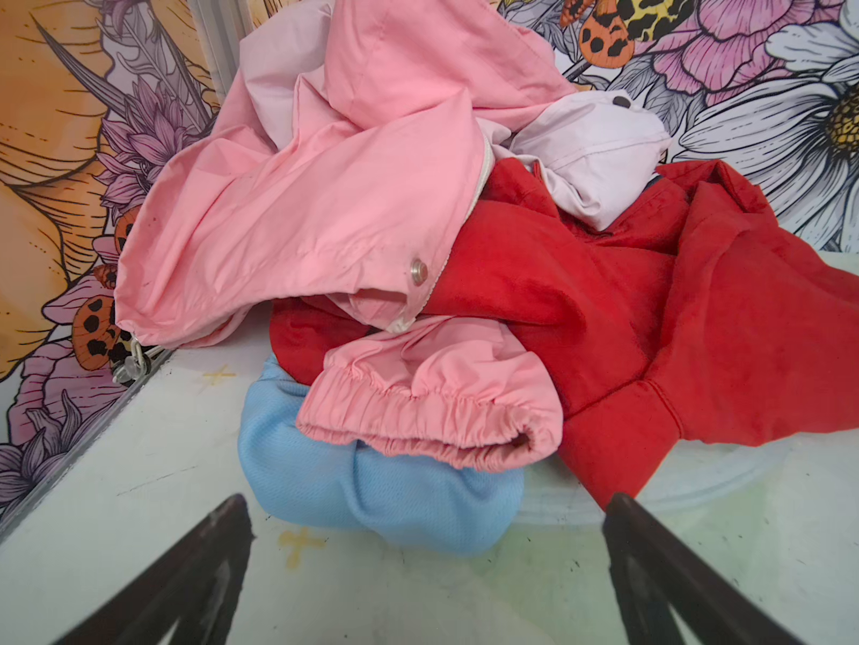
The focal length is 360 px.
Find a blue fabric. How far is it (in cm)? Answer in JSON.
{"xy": [429, 504], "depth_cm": 15.3}
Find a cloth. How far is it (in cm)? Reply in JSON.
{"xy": [443, 391], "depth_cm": 15.0}
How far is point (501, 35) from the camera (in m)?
0.259
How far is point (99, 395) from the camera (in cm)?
29.0
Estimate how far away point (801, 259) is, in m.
0.309
